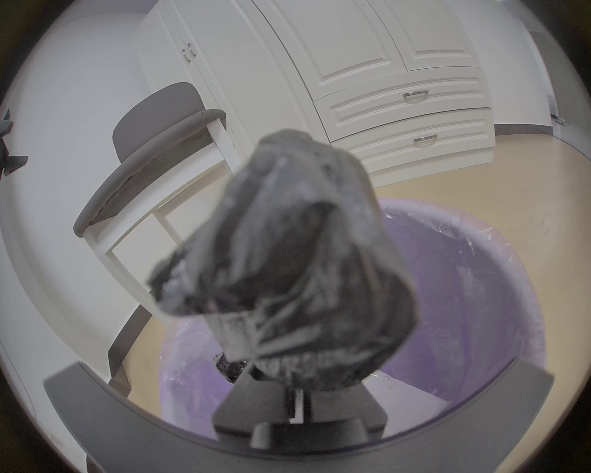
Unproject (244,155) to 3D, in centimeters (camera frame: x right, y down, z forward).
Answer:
(-25.6, -41.2, 73.0)

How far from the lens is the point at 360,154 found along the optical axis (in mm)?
608

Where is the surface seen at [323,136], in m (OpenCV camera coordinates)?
(0.115, -0.421, 0.599)

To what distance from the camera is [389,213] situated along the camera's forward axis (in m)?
0.120

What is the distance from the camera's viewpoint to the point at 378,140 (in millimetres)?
548

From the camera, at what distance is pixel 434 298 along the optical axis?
8.8cm

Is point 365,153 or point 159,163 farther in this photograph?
point 365,153

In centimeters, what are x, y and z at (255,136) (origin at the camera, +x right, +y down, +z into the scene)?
(-18.6, -47.1, 66.0)

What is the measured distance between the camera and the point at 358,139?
0.569m

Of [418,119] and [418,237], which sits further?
[418,119]

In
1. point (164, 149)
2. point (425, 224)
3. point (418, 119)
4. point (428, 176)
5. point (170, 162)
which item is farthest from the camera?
point (428, 176)

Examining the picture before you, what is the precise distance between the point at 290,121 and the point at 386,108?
0.395 metres

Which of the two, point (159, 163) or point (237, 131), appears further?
point (237, 131)

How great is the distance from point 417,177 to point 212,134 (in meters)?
0.794

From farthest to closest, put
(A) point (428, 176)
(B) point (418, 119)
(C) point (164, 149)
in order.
1. (A) point (428, 176)
2. (B) point (418, 119)
3. (C) point (164, 149)

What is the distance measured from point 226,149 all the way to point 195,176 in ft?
0.233

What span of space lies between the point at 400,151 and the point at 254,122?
658 millimetres

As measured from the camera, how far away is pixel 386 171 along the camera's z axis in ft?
2.046

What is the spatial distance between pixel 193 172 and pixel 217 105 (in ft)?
2.194

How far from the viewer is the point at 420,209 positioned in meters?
0.097

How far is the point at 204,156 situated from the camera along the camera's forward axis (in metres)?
0.232

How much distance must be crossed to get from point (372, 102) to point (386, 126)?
0.108 m

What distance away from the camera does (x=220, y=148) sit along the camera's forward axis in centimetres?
23.6
